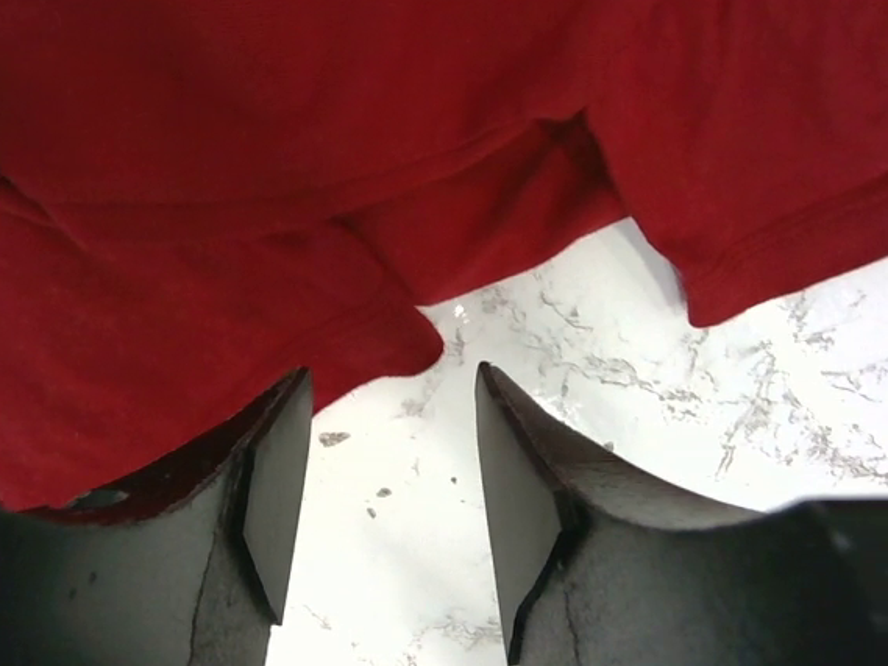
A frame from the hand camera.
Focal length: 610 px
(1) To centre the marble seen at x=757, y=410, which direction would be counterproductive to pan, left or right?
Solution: left
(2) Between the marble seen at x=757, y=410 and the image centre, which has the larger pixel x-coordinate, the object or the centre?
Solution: the object
